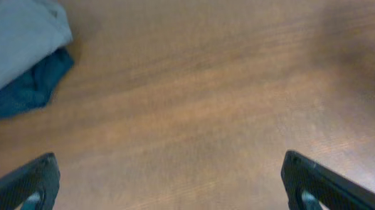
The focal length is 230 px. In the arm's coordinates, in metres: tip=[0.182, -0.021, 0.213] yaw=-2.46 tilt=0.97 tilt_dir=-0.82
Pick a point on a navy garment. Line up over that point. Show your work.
Navy garment: pixel (22, 93)
Going straight down, the gripper lands at: (189, 194)
Error right in the image ≈ -0.244 m
Error up in the image ≈ 0.134 m
Image right, in the arm's axes = (cos(yaw), sin(yaw)) = (cos(-2.46), sin(-2.46)) = (-0.777, -0.630)
Image up, in the arm's axes = (-sin(yaw), cos(yaw)) = (0.630, -0.777)
Move = error right * image right + error up * image up = -0.244 * (-0.777, -0.630) + 0.134 * (0.630, -0.777) = (0.274, 0.050) m
New position = tip + move = (0.182, -0.021) + (0.274, 0.050) = (0.456, 0.029) m
Length of the move = sqrt(0.274^2 + 0.050^2) = 0.279 m
Lined up before the move (within 0.02 m)? 0.279 >= 0.02, so no
